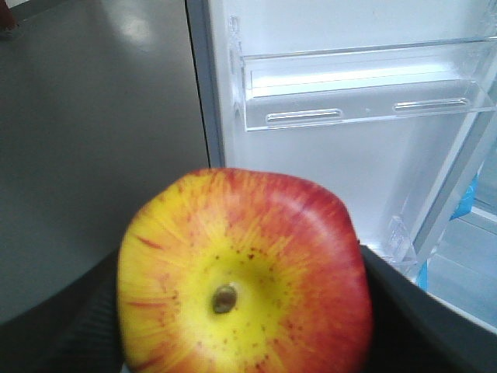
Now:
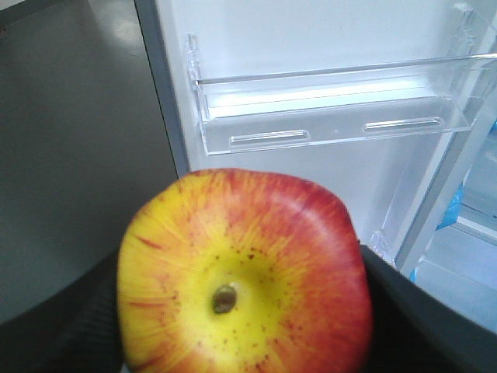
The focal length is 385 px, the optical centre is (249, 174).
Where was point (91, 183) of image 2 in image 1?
[104, 176]
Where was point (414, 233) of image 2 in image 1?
[432, 218]
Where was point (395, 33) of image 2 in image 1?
[425, 17]
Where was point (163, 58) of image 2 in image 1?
[207, 39]
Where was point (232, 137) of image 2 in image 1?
[269, 115]
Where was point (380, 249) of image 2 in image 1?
[398, 234]
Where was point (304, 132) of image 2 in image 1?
[337, 111]
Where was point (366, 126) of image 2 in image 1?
[396, 105]
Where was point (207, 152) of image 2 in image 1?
[246, 128]
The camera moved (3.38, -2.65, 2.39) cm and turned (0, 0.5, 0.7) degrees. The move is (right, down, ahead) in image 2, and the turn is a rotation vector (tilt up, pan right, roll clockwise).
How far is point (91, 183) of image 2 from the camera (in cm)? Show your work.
In image 1: (104, 176)
Lens distortion: small
Corrected for the turn = (104, 176) rotated by (0, -0.5, -0.7) degrees = (100, 178)
Parallax in x = 100 − 91 = 9 px, too small to triangulate
Depth by eye ≈ 185.3 cm
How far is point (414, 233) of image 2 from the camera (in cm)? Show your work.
In image 1: (432, 218)
Lens distortion: small
Corrected for the turn = (432, 218) rotated by (0, -0.5, -0.7) degrees = (428, 216)
Parallax in y = 216 − 233 = -17 px
Pixels from centre = 216 − 174 = 42 px
Depth = (focal length × move down − pixels from centre × move ahead) / parallax = (385 × (-2.65) − 42 × 2.39) / (-17) = (-1020.25 − 100.38) / (-17) = -1120.63 / (-17) = 65.9 cm
